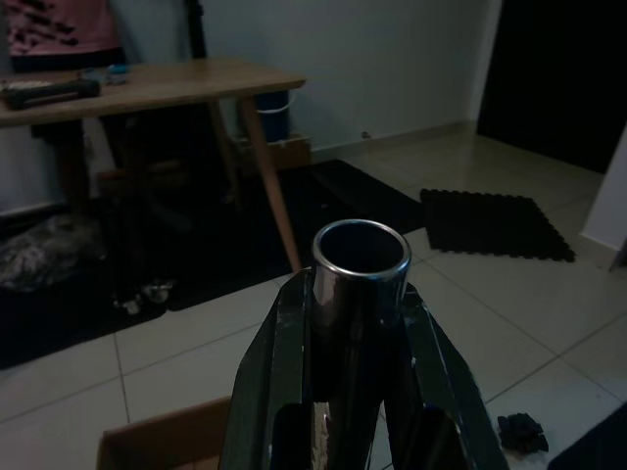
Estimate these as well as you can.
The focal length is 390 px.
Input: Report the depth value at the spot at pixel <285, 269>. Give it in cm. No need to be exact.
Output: 127
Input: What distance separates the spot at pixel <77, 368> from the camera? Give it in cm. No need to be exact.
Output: 96
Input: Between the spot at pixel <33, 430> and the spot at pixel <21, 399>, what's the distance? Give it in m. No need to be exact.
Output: 0.11
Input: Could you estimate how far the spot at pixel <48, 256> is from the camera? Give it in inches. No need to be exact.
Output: 48
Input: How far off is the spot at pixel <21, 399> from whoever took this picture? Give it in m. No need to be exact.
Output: 0.90
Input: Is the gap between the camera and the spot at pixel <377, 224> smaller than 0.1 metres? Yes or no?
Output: yes
